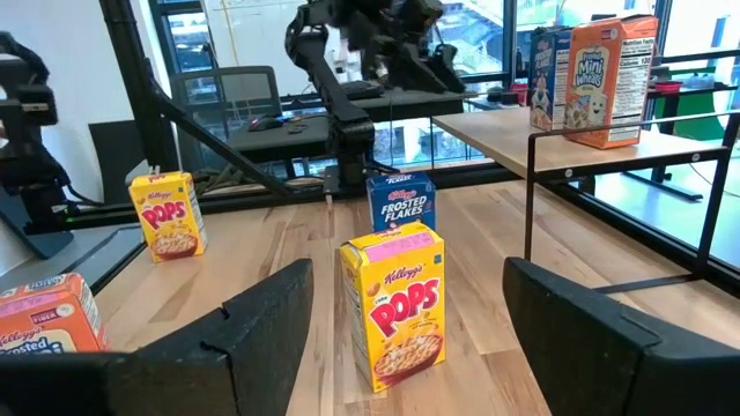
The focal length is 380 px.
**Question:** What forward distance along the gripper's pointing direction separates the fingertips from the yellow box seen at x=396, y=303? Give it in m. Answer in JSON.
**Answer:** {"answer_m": 0.147}

